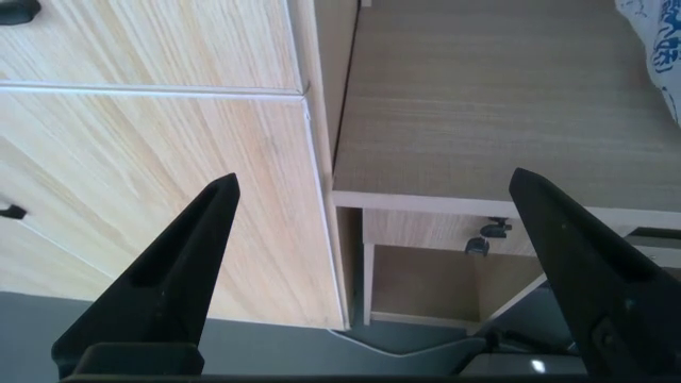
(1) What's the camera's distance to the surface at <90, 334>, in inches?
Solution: roughly 2.8 inches
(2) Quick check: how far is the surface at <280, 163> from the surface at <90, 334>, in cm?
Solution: roughly 26.0 centimetres
